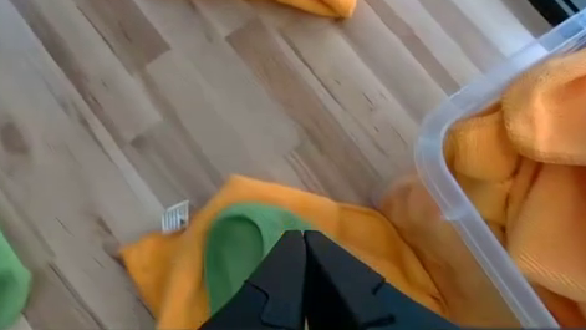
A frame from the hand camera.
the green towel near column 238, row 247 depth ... 0.282 metres
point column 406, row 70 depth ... 0.390 metres
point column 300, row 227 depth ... 0.297 metres
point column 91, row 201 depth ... 0.318 metres
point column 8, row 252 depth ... 0.278 metres
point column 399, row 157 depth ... 0.368 metres
